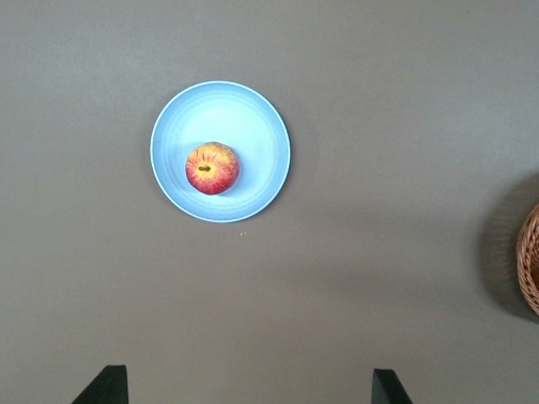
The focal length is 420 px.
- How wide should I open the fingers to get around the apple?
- About 7.3 cm
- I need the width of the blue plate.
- About 20.0 cm
